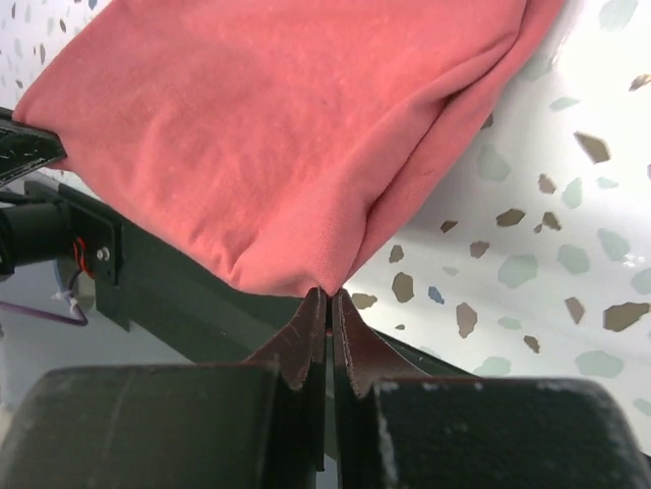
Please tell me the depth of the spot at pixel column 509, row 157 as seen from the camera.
about 0.198 m
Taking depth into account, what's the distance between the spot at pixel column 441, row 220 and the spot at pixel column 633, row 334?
about 0.105 m
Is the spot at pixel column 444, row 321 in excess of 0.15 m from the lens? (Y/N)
Y
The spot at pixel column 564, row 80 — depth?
about 0.179 m
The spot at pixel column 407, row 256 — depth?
about 0.240 m
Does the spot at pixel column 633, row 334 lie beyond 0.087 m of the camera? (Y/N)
Y
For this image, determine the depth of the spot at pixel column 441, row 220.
about 0.224 m
